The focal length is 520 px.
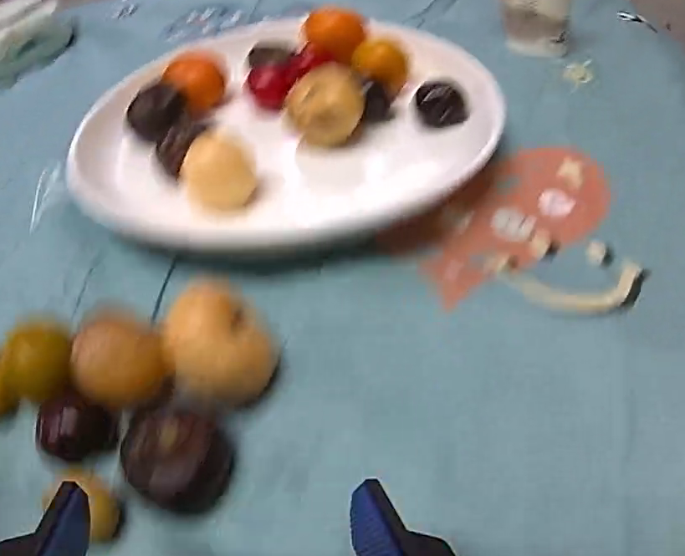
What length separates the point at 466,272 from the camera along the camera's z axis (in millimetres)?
222

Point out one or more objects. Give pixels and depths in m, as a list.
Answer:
- bench [523,441]: 0.170 m

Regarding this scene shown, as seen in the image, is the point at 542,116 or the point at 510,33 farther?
the point at 510,33

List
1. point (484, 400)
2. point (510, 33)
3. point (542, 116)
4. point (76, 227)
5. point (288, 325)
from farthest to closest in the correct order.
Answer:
point (510, 33) > point (542, 116) > point (76, 227) > point (288, 325) > point (484, 400)

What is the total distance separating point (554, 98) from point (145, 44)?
1.258ft

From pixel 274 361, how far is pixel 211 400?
2.9 centimetres

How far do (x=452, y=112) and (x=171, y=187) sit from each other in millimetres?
168

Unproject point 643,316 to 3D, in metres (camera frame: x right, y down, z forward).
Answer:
(0.135, 0.011, 0.199)

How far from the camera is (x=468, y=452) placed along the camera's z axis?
0.554 ft

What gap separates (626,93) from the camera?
0.325 meters

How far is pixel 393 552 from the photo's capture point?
0.087 m

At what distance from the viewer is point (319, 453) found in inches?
6.81

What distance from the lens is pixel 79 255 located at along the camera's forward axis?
0.252 metres

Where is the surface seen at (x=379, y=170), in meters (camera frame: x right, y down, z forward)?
(0.021, -0.058, 0.275)

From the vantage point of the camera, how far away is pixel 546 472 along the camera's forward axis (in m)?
0.161

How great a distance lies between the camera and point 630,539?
0.141 metres

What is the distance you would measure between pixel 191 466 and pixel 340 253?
116 mm

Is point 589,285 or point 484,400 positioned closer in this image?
point 484,400
